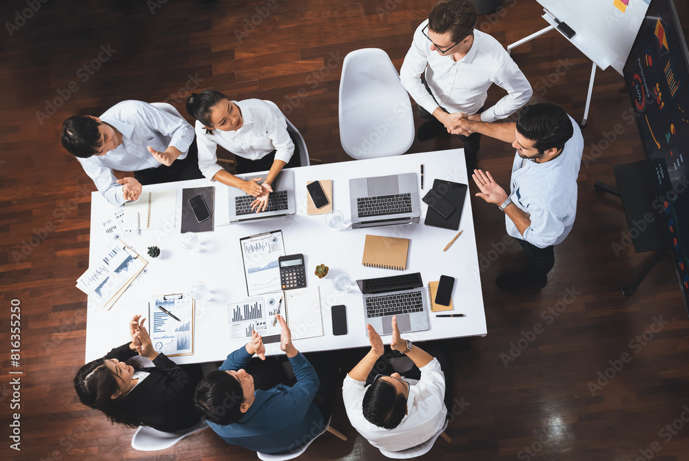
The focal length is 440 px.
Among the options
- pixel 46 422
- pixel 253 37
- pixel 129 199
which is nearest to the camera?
pixel 129 199

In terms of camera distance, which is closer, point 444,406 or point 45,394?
point 444,406

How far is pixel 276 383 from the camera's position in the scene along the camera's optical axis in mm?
2721

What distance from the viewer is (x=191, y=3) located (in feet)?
13.8

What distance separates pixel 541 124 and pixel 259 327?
6.04ft

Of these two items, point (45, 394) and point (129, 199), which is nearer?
point (129, 199)

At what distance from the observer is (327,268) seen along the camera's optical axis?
2607 millimetres

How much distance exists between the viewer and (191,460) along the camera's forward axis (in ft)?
10.7

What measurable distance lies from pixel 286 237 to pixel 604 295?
2.35m

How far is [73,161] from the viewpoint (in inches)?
154

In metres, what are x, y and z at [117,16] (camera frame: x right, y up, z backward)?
(-2.18, 2.07, -4.23)

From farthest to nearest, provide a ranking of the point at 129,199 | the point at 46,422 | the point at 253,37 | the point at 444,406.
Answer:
the point at 253,37 → the point at 46,422 → the point at 129,199 → the point at 444,406

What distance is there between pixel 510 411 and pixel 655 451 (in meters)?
0.94

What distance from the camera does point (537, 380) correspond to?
3.13m

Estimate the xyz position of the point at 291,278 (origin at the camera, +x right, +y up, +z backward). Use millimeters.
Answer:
(-319, -286, -2627)

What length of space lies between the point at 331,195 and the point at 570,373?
212cm

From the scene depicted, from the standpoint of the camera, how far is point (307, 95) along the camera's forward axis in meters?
3.91

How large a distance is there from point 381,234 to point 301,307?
0.64 meters

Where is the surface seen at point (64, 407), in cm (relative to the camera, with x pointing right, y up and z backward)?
(-218, -138, -343)

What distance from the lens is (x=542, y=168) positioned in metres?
2.17

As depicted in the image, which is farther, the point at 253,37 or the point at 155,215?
the point at 253,37

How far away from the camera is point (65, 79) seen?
4152 millimetres

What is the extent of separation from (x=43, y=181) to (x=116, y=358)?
87.7 inches
